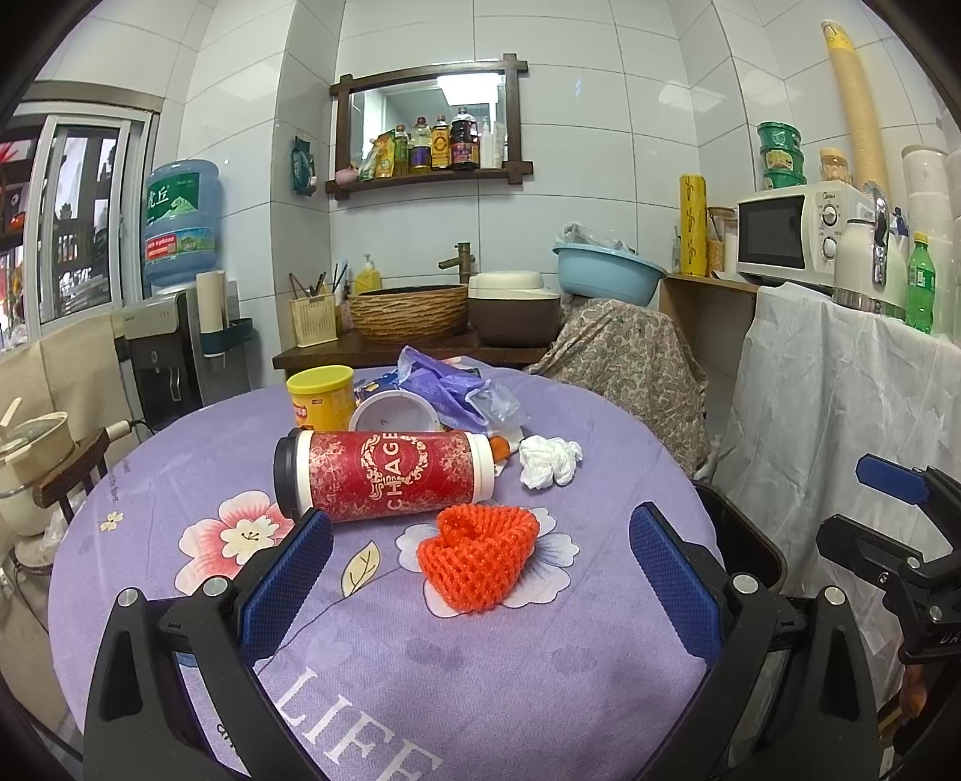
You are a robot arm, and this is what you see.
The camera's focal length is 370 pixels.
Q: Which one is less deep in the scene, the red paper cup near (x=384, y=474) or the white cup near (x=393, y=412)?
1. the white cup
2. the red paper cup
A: 2. the red paper cup
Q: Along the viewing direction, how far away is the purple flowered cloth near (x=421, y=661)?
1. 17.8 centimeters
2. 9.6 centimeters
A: 1. 17.8 centimeters
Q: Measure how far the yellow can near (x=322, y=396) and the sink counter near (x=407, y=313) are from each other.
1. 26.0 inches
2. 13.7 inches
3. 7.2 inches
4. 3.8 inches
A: 1. 26.0 inches
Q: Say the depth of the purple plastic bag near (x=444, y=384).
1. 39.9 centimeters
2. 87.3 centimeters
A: 1. 39.9 centimeters
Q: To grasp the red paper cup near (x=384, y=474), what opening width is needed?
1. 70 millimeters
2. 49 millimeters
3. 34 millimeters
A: 1. 70 millimeters
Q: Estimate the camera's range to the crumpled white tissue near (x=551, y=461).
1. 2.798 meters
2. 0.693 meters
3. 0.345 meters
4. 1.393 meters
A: 3. 0.345 meters
